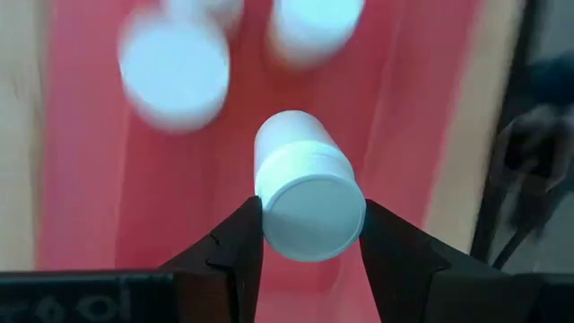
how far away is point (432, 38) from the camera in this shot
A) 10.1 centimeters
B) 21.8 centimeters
B)
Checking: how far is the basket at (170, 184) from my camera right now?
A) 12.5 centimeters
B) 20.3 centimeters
B)
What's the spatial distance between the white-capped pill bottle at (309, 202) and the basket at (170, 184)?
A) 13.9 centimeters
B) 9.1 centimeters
A)
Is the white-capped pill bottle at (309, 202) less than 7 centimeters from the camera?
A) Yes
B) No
B)
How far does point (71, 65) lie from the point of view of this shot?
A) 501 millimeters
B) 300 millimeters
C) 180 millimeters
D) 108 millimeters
C)
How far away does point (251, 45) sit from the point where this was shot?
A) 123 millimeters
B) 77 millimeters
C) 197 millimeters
C)
